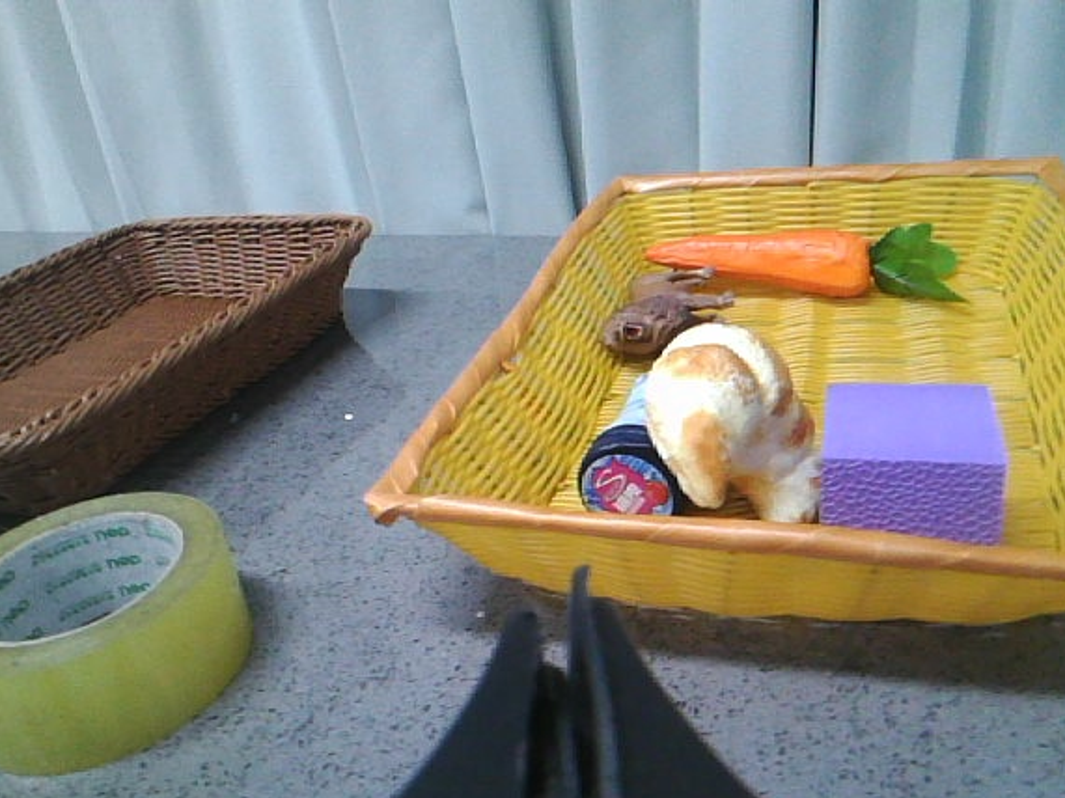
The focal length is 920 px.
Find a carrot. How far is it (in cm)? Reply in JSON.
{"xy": [823, 261], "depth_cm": 55.8}
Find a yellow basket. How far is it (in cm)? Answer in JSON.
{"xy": [1051, 325], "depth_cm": 47.2}
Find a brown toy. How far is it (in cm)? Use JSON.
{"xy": [657, 316], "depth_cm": 52.5}
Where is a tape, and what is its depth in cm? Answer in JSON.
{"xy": [124, 634], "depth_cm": 31.8}
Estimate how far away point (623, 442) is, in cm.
38.0
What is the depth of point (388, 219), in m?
0.869
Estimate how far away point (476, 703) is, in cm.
8.9
